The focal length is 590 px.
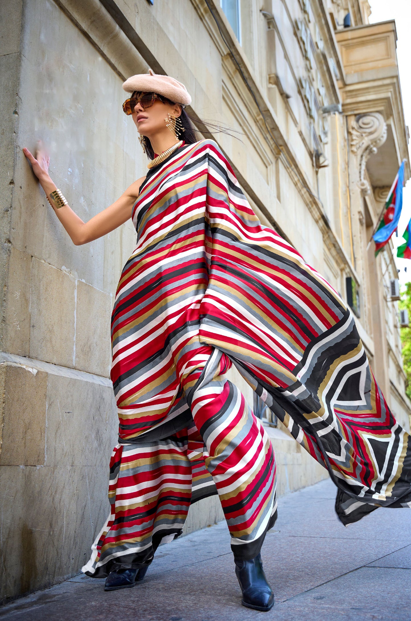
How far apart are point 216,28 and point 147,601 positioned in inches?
204

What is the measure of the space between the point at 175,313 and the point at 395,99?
1593 centimetres

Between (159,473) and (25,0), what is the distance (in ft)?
6.96

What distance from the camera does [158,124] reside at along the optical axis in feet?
8.48

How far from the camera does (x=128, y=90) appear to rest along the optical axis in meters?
2.59

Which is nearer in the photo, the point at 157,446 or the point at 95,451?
the point at 157,446

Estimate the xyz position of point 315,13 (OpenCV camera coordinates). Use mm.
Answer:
(2406, -6523, 12883)

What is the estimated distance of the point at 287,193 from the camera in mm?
8836

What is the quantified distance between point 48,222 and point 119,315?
63 cm

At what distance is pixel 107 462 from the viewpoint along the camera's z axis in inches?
115

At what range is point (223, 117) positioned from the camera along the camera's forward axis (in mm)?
5988

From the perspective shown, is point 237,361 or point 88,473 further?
point 88,473

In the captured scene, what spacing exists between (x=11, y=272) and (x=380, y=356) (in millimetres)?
17487

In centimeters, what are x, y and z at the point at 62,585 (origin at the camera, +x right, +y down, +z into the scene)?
(-57, 109, 234)

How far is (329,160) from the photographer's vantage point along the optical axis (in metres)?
15.0

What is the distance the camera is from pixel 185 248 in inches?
90.5

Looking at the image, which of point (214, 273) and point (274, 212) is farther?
point (274, 212)

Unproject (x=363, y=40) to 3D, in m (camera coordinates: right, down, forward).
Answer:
(4.33, -7.40, 16.08)

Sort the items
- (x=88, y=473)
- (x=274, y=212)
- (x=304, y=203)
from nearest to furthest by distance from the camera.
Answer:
(x=88, y=473), (x=274, y=212), (x=304, y=203)

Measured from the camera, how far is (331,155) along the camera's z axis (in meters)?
15.3

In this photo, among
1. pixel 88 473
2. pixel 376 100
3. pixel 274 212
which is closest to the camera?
pixel 88 473

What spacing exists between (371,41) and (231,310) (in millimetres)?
16287

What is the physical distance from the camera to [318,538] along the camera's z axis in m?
3.36
